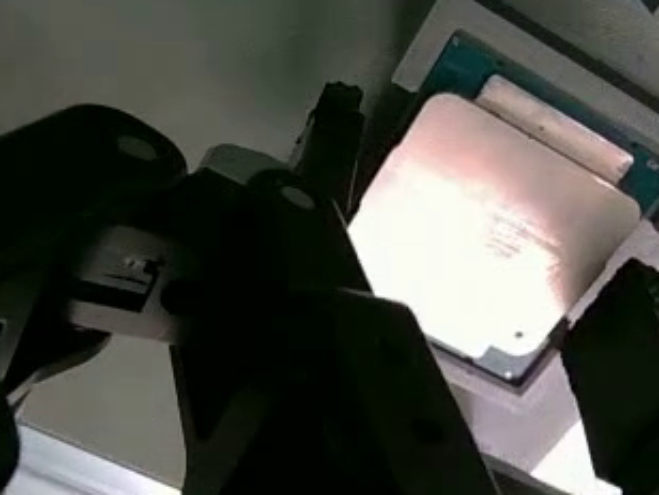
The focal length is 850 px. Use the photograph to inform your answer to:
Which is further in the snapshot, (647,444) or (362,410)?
(647,444)

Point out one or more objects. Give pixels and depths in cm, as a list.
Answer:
- cpu (491,226): 14.5 cm

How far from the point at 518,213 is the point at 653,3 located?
41 mm

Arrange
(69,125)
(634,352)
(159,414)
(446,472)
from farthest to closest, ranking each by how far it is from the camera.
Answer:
(159,414) > (634,352) > (69,125) > (446,472)

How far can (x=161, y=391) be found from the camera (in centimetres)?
19.3

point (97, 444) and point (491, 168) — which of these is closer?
point (491, 168)

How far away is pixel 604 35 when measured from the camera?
0.141 meters

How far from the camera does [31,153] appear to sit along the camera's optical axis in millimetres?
100

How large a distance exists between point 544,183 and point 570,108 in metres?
0.013

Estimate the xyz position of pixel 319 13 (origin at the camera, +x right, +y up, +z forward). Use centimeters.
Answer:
(-0.1, 4.0, 14.7)

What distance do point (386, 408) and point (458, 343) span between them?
0.273ft

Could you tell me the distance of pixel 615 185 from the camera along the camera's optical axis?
14.1cm

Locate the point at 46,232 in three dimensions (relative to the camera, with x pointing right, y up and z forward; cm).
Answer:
(-2.9, 0.1, 9.0)

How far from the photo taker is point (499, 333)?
6.15 inches

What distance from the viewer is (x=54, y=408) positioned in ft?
0.656

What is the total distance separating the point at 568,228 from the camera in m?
0.143

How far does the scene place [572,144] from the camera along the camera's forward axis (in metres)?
0.138
